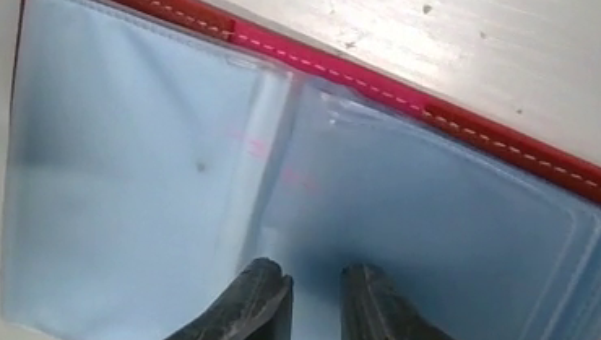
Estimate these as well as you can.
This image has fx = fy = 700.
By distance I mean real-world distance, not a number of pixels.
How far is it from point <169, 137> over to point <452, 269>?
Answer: About 7.1 cm
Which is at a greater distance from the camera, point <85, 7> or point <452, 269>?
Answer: Point <85, 7>
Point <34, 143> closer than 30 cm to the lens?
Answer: Yes
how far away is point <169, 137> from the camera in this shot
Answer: About 16.5 cm
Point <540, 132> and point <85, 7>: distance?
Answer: About 10.5 cm
